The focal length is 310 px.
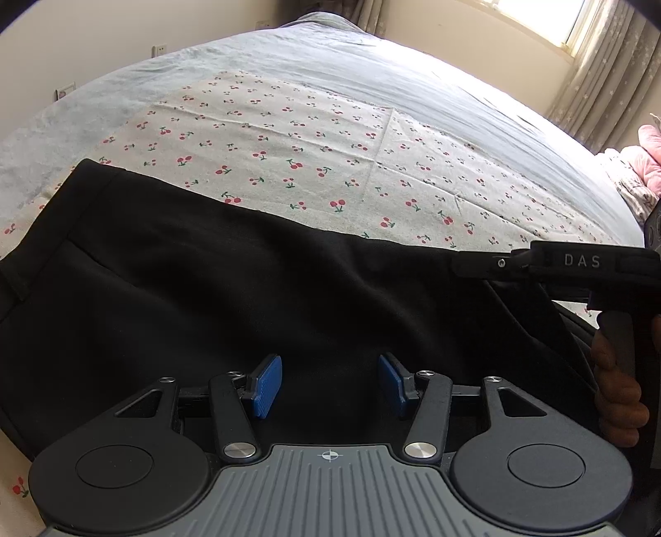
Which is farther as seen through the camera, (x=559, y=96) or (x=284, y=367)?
(x=559, y=96)

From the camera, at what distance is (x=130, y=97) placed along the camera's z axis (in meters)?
0.30

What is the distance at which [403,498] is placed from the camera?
46 mm

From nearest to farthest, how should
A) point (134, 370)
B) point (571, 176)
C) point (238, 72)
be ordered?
1. point (134, 370)
2. point (238, 72)
3. point (571, 176)

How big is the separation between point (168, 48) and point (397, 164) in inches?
54.49

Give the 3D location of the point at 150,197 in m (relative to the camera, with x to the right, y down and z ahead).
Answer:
(-0.121, -0.060, 0.176)

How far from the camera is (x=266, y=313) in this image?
6.07 inches

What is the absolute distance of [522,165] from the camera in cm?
45.7

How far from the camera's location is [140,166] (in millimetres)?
239

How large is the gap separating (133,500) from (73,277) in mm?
145

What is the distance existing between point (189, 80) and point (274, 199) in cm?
32.1

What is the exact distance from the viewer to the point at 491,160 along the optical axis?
1.363 ft

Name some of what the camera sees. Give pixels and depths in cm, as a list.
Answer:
- black pants (248,289): 15.8 cm
- pale blue-grey bedspread (310,58): 56.1 cm

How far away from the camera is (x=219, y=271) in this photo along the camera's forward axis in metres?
0.16

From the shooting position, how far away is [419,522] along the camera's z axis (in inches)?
1.56

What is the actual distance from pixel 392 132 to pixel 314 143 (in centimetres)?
12.3

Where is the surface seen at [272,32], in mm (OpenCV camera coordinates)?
(-175, -758, 678)

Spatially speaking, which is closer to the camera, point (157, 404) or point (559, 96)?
point (157, 404)
